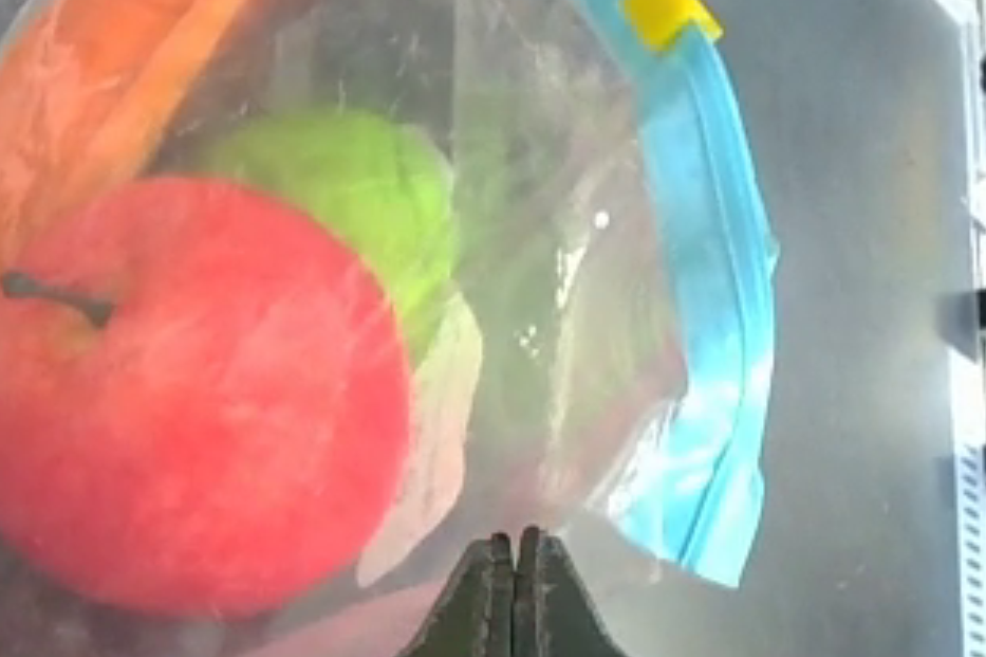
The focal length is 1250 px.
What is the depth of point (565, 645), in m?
0.107
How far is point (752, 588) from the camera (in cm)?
57.7
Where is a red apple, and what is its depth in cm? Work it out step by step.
Location: (182, 391)
Opposite edges: (180, 179), (180, 614)
Size in pixels = 614 - 179 = 435 px
Actual size ~ 7.5 cm
Distance = focal length * actual size / size in pixels = 1250 * 7.5 / 435 = 21.6 cm
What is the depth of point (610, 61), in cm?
18.5
